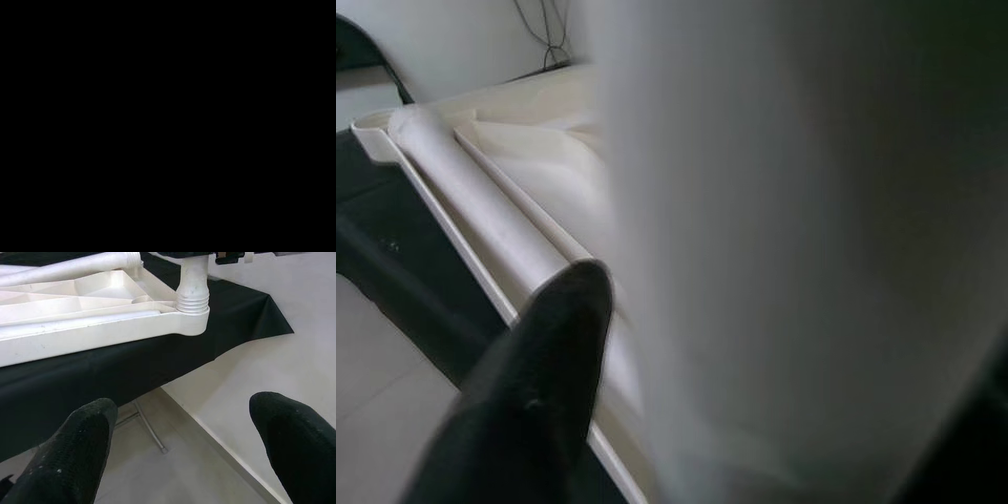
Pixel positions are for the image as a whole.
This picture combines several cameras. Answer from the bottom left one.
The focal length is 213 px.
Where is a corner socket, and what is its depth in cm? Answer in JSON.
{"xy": [192, 300], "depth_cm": 31.3}
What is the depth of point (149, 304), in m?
0.335
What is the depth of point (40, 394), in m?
0.261
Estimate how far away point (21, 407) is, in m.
0.254
